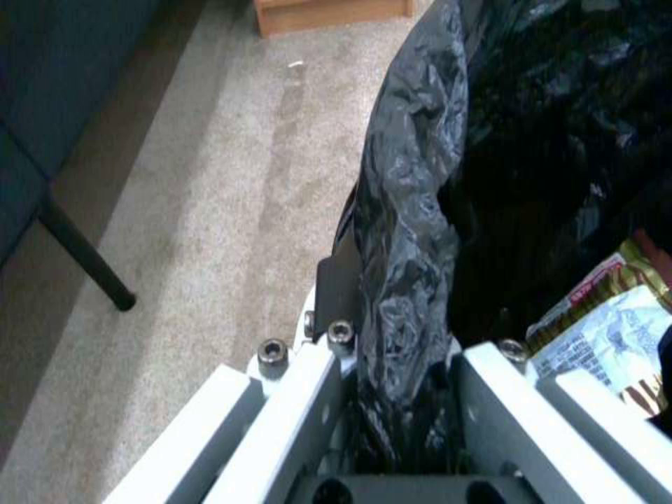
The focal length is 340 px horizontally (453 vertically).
1. Looking at this photo, is the yellow-brown wrapper at 616,307 or the surface at 61,32 farther from where the picture was taken?
the surface at 61,32
2. Taking the surface at 549,316 as the closer one, how much farther is the surface at 124,393?
25.6 cm
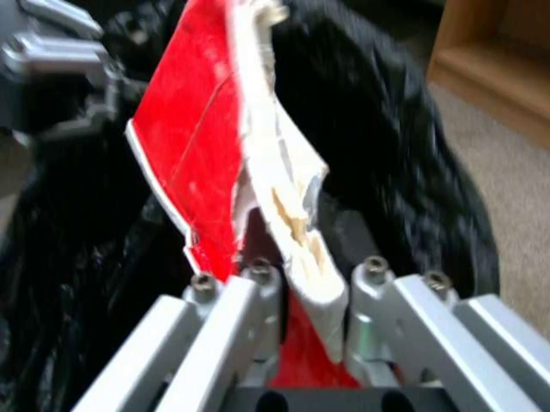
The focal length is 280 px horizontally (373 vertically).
3. Looking at this photo, is the surface at 142,54 or the surface at 508,292 farther from where the picture was taken?
the surface at 508,292
4. Taking the surface at 512,238 as the closer one, how much farther is the surface at 491,140?
17.7 cm
